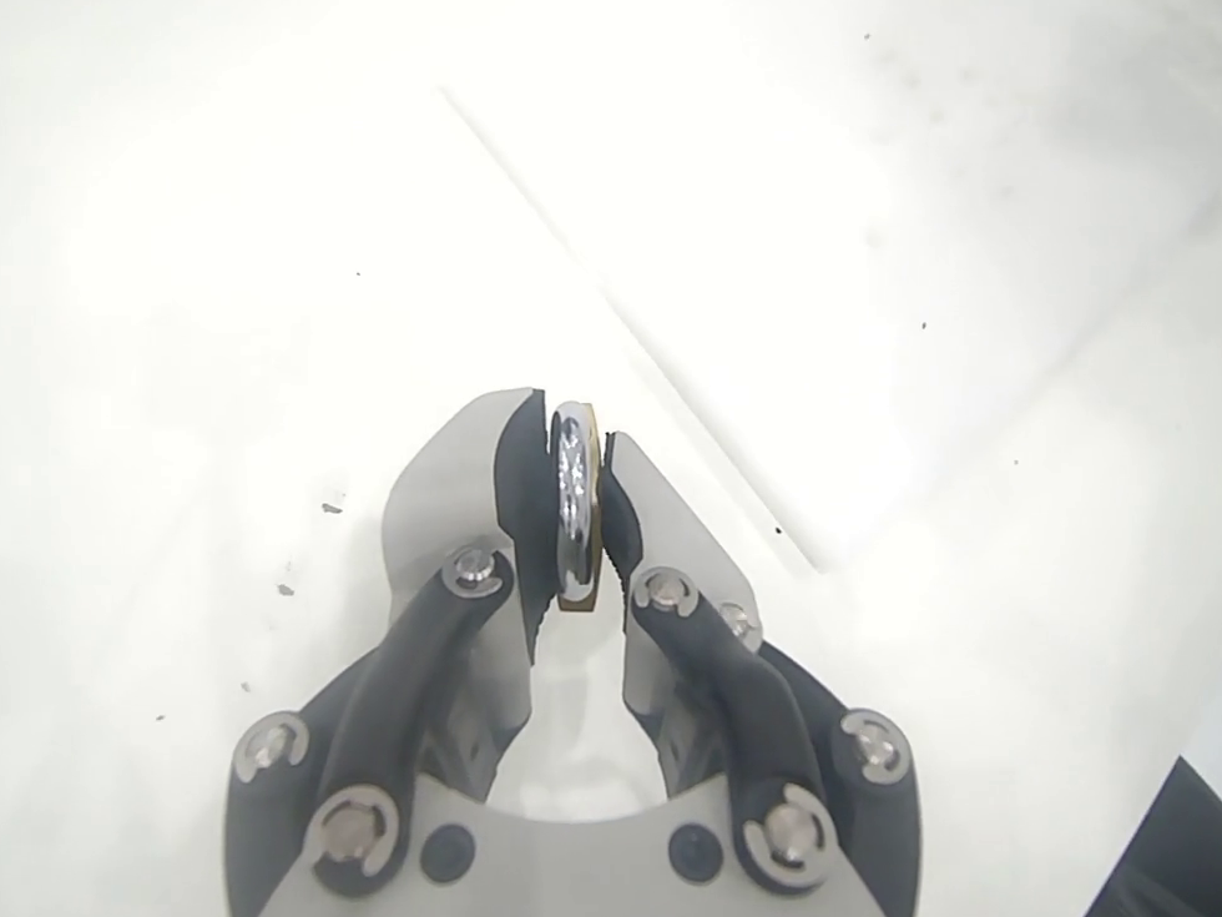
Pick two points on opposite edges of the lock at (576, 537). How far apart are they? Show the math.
Physical size ≈ 4.0 cm
Edge pixels: (576, 402), (576, 611)
Size in pixels = 611 − 402 = 209 px
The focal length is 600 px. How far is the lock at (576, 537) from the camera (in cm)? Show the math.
Depth = focal length × physical size / size in pixels = 600 × 4.0 / 209 = 11.5 cm
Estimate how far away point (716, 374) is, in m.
0.188
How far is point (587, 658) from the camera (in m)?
0.167
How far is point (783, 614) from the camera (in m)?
0.179
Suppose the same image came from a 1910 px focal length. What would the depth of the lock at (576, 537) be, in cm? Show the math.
Depth = focal length × physical size / size in pixels = 1910 × 4.0 / 209 = 36.6 cm
